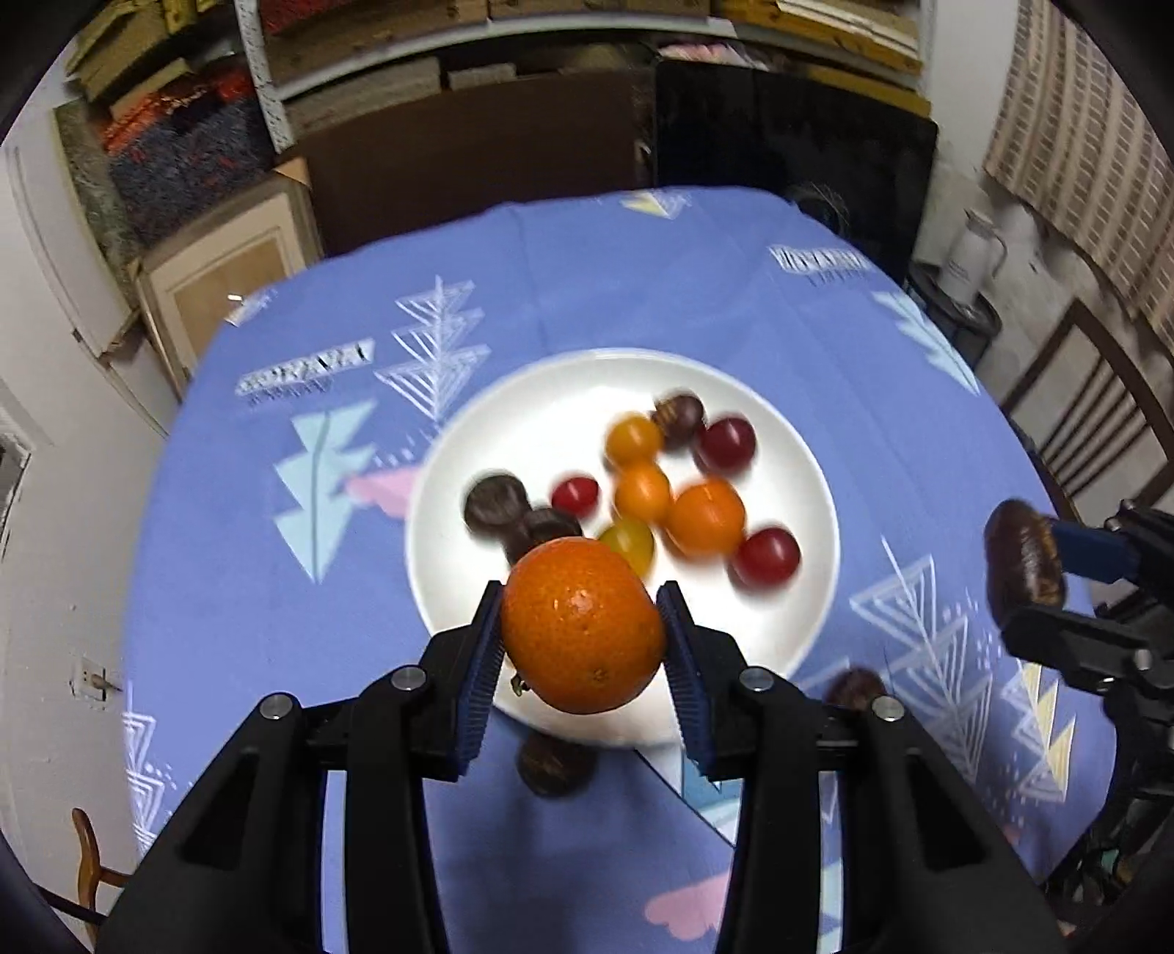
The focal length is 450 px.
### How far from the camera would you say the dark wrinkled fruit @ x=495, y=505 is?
That's 26.1 cm.

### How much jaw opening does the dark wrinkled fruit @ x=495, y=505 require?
My estimate is 4.1 cm.

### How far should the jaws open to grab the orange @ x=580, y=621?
The orange @ x=580, y=621: about 3.5 cm.

